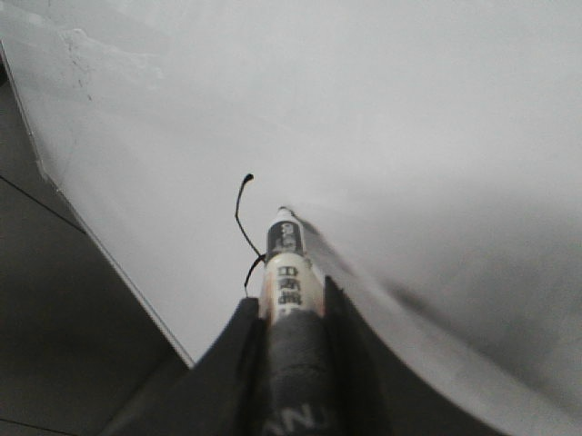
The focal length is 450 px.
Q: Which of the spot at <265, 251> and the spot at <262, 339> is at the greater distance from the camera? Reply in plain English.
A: For the spot at <265, 251> versus the spot at <262, 339>, the deeper object is the spot at <265, 251>.
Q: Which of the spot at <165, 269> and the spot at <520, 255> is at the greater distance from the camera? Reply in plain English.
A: For the spot at <165, 269> versus the spot at <520, 255>, the deeper object is the spot at <165, 269>.
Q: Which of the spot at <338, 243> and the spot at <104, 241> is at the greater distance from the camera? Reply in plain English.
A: For the spot at <338, 243> versus the spot at <104, 241>, the deeper object is the spot at <104, 241>.
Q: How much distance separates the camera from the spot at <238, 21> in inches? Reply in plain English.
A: From the lens, the spot at <238, 21> is about 7.2 in away.
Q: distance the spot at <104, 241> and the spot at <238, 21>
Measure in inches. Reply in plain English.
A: The straight-line distance between the spot at <104, 241> and the spot at <238, 21> is 18.4 in.
